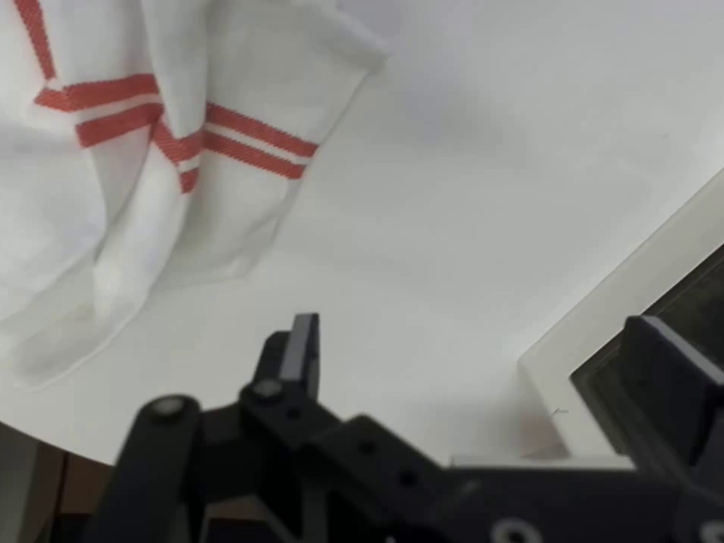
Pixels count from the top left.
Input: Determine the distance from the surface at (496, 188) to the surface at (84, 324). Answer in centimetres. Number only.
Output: 27.1
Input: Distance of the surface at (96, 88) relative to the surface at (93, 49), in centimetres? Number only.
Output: 1.6
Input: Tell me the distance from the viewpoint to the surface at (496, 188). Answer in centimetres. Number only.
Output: 35.0
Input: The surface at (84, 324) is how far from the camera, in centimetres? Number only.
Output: 34.4
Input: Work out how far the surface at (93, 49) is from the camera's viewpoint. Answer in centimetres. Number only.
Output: 23.8
